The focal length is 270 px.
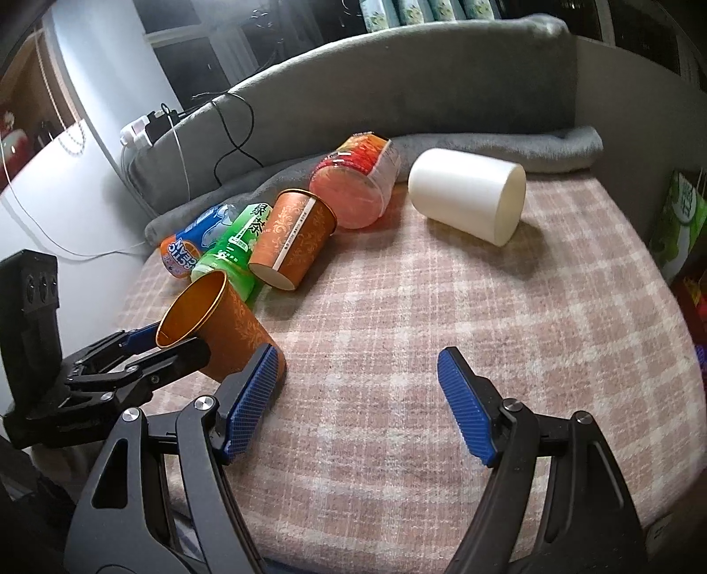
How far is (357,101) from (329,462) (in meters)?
0.383

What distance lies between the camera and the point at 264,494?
14.0 cm

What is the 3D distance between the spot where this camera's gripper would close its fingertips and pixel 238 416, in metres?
0.069

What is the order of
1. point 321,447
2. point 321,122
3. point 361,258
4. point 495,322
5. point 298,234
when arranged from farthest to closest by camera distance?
point 321,122 → point 361,258 → point 298,234 → point 495,322 → point 321,447

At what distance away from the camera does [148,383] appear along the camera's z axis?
0.332ft

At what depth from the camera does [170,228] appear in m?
0.453

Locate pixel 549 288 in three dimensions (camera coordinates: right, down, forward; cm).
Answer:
(15.4, 0.8, 17.7)

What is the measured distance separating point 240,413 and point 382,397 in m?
0.117

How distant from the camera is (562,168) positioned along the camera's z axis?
0.240m

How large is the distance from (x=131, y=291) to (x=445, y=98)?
25.05 inches

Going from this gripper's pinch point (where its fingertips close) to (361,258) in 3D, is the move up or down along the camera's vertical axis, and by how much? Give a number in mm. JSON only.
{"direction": "up", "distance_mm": 57}

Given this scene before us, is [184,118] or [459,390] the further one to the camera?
[184,118]

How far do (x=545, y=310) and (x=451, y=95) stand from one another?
277mm

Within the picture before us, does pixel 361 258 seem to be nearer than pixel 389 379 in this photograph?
No

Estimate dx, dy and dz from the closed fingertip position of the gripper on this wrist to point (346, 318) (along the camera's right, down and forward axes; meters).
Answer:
(-0.009, -0.004, 0.095)

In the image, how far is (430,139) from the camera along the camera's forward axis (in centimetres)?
29.0

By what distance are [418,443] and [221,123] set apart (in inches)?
18.32

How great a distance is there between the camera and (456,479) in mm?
118

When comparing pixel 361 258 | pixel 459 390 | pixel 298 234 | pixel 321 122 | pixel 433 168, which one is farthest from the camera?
pixel 321 122

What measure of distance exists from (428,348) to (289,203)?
181 mm

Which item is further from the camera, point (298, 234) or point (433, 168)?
point (298, 234)

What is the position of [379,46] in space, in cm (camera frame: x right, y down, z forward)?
(2.9, -27.9, 23.7)

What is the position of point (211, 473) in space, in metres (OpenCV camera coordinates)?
(-0.034, 0.046, 0.046)

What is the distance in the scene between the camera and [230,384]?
0.084 m

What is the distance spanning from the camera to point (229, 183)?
413 millimetres

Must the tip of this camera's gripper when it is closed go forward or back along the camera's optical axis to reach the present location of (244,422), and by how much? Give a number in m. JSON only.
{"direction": "back", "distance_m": 0.056}

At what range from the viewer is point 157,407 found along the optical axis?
0.214 metres
